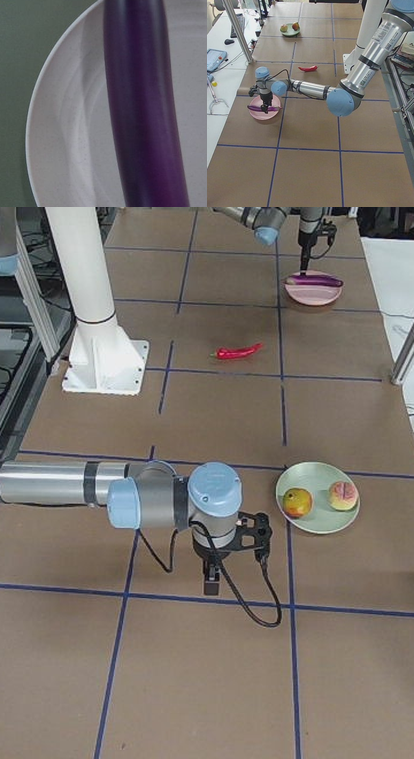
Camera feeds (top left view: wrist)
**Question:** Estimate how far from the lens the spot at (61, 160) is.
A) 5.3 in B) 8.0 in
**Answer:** B

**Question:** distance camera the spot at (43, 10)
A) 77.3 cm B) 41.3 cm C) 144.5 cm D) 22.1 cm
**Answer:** D

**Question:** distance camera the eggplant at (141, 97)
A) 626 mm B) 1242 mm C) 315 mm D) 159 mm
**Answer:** D

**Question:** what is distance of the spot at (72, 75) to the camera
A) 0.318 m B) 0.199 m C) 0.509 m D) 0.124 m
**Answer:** B

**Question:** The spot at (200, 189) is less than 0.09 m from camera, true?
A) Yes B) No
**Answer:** B

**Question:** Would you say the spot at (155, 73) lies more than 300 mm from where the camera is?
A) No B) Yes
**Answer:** A

